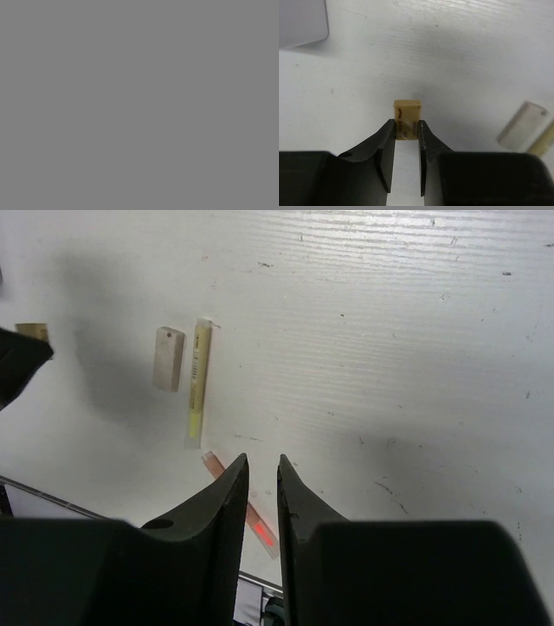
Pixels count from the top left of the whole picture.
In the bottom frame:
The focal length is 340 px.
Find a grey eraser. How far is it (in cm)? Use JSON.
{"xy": [167, 358], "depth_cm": 29.0}
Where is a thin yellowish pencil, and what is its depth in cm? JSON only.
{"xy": [199, 387], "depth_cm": 29.0}
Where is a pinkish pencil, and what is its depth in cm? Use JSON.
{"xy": [213, 464], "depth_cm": 31.6}
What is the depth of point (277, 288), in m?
0.245
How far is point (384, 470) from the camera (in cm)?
26.0
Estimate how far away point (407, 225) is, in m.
0.203
